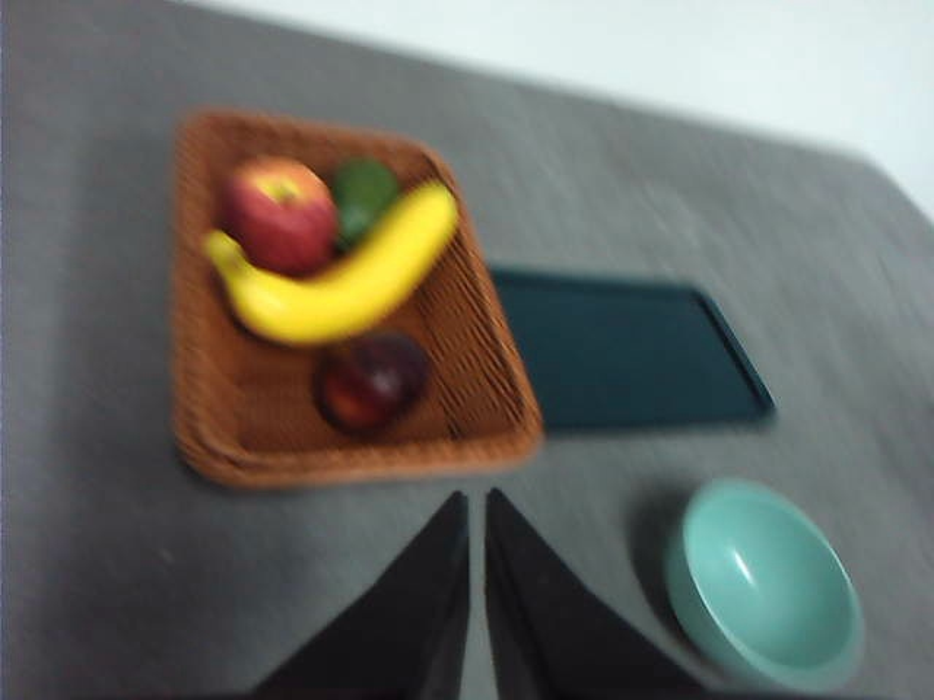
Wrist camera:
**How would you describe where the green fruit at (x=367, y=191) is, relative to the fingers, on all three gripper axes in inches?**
3.1 to the left / 0.5 up / 14.3 forward

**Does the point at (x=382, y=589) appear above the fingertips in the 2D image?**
no

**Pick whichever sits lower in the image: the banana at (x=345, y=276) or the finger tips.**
the finger tips

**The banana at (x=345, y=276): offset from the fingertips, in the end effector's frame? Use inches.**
3.3 to the left / 1.2 down / 11.9 forward

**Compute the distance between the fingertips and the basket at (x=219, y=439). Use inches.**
8.8

